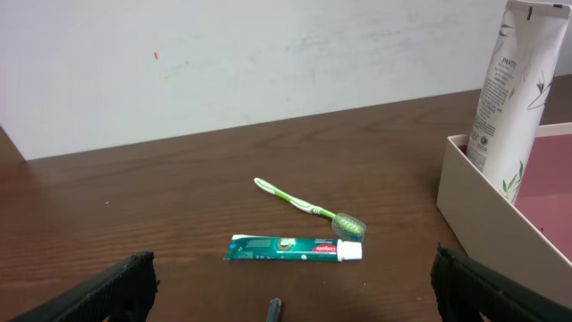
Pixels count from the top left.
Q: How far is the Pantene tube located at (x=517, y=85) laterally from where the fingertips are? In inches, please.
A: Right by 6.6 inches
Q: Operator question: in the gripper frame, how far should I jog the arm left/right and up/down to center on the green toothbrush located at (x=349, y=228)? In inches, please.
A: Right by 2.5 inches; down by 5.0 inches
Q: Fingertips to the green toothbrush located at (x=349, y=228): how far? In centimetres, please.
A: 22.4 centimetres
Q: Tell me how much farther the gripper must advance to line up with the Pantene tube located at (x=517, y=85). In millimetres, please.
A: 144 millimetres
